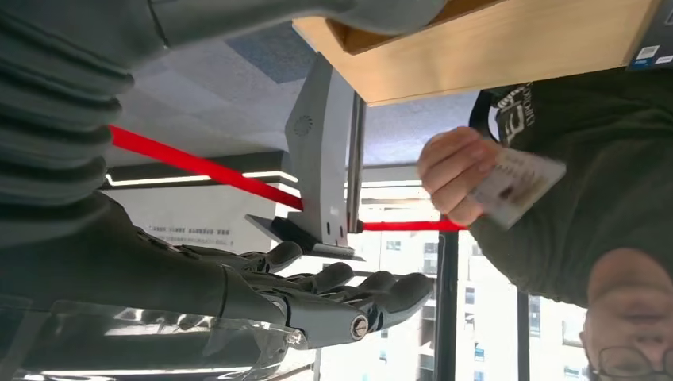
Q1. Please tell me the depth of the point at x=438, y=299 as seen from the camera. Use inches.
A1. 115.9 inches.

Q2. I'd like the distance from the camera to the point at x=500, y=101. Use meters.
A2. 0.882 meters.

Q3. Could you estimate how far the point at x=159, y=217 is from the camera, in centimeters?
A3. 371.9 centimeters.

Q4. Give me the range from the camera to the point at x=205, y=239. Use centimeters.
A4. 341.1 centimeters.

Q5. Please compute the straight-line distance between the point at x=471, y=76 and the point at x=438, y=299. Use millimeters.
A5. 2725 millimeters.

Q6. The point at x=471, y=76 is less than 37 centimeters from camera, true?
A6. No.

